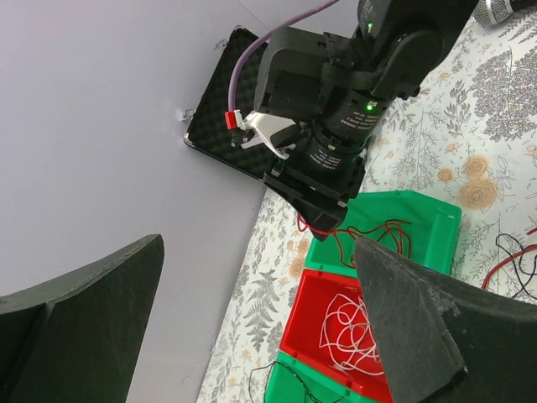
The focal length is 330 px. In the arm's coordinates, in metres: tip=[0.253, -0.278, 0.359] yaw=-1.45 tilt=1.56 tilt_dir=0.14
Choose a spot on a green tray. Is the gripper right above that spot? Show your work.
Green tray: at (433, 231)
Where the gripper would land: (507, 367)
Offset right in the picture ≈ -0.006 m
Offset up in the picture ≈ 0.146 m
Picture right, in the arm's axes = (cos(yaw), sin(yaw)) = (cos(-1.45), sin(-1.45)) = (0.121, -0.993)
Picture up, in the arm's axes = (-sin(yaw), cos(yaw)) = (0.993, 0.121)
Move = offset right × picture right + offset up × picture up = -0.006 × (0.121, -0.993) + 0.146 × (0.993, 0.121) = (0.144, 0.024) m
New position = tip + move = (0.253, -0.278) + (0.144, 0.024) = (0.397, -0.254) m
Length of the move = √(0.144² + 0.024²) = 0.146 m
Lined up (within 0.02 m)? 0.146 ≥ 0.02, so no
